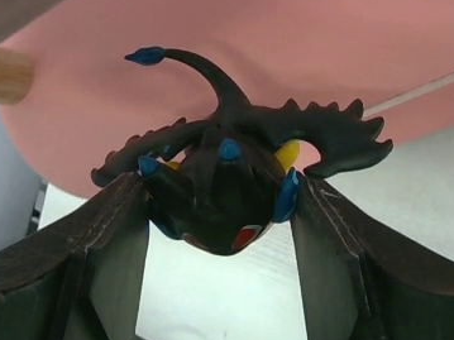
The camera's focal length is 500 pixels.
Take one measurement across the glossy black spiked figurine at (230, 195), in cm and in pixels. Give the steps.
Real span ≈ 4.7 cm
Edge pixels: (215, 252), (256, 106)
Span in the image = sqrt((256 - 215)^2 + (252 - 106)^2) = 152 px
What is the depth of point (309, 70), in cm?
19.3
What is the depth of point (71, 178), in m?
0.241
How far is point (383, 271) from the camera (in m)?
0.076
